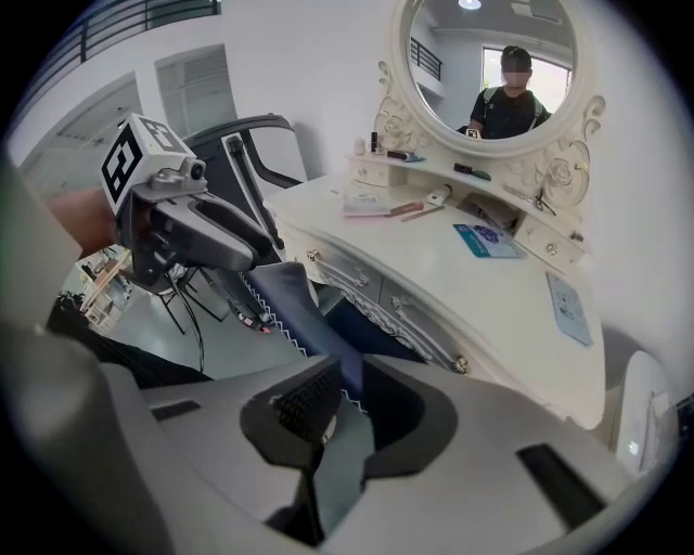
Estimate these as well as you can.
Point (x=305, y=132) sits 28 in from the camera.
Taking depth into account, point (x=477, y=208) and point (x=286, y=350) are 43 in apart.
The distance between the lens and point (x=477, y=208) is 14 in.
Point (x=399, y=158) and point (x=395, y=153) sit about 1 in from each other.
